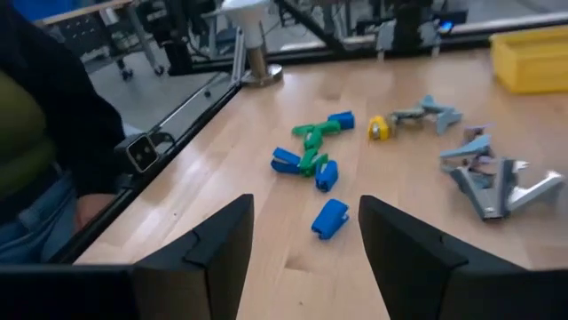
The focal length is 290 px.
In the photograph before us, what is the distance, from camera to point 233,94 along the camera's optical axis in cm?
64.1

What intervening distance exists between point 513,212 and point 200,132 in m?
0.442

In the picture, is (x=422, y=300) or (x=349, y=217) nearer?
(x=422, y=300)

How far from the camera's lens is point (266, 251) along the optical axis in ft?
0.896

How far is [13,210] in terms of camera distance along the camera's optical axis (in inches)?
16.28

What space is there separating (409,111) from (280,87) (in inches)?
11.60

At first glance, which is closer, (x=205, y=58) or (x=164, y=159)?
(x=164, y=159)

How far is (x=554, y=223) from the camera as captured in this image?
0.239m

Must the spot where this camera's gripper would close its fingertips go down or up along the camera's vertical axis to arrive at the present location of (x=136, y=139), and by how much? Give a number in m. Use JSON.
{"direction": "up", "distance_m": 0.047}

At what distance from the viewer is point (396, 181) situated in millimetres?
316

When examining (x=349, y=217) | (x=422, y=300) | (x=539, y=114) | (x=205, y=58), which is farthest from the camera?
(x=205, y=58)

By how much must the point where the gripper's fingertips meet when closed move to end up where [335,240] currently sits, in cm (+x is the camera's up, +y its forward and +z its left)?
(-5.7, 16.0, -3.8)

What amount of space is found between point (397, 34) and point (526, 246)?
509 mm

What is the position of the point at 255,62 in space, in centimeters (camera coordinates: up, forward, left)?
(20.9, 62.7, 6.1)

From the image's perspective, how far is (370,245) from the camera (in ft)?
0.310

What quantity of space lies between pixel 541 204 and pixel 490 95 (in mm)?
224

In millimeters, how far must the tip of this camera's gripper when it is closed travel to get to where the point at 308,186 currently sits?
229

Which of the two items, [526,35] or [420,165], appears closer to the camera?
[420,165]

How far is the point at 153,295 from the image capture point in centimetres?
4.1

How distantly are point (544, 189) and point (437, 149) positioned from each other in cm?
11.5

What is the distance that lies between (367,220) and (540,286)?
2.28 inches

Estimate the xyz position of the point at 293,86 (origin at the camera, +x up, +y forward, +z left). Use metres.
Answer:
(0.149, 0.597, -0.021)

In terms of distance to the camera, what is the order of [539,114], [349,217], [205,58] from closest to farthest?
[349,217] < [539,114] < [205,58]

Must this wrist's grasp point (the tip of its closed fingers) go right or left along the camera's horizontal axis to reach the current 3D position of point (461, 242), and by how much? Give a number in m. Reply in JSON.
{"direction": "right", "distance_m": 0.032}

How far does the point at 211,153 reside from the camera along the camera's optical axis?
442 millimetres

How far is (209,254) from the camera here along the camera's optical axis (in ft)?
0.208

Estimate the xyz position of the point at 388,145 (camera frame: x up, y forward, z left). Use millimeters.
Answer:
(18, 372, -135)
